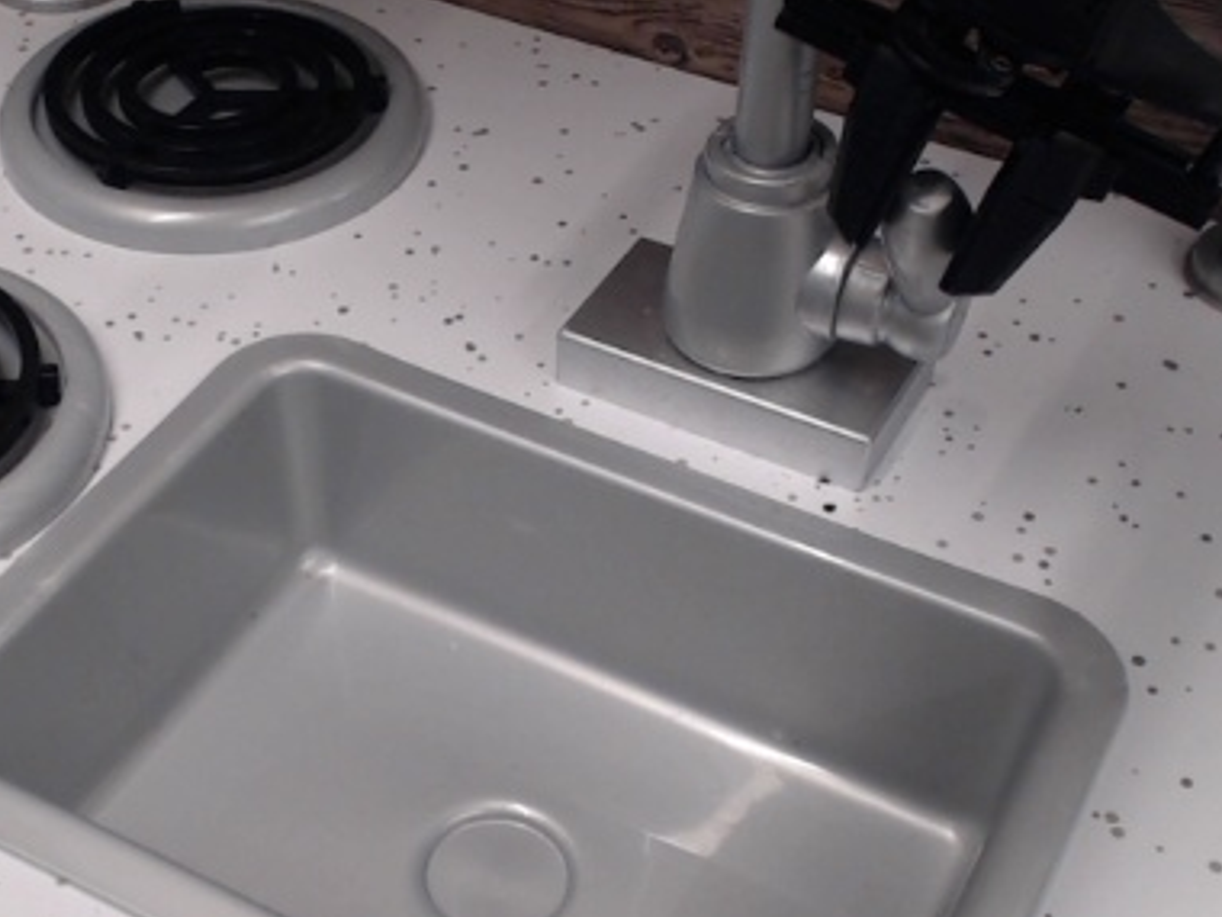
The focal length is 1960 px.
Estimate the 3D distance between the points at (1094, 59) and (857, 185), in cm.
5.9
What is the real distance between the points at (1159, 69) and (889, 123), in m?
0.055
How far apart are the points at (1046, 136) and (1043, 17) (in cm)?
2.6
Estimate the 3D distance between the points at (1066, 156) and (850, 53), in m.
0.052
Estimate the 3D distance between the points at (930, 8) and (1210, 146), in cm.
6.4
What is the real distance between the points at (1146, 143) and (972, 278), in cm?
4.6
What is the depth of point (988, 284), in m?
0.435
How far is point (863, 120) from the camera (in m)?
0.420
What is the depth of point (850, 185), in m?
0.434
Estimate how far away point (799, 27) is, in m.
0.423
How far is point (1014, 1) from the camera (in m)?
0.390
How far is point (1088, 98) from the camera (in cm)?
40.4
